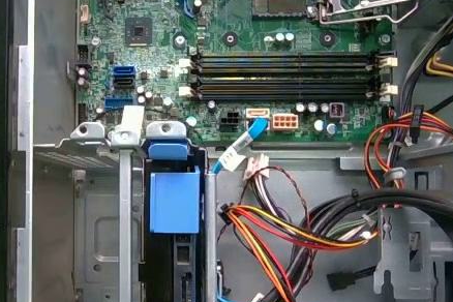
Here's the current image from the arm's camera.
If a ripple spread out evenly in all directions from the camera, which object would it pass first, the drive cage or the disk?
the disk
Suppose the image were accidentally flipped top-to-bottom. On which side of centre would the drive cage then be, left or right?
left
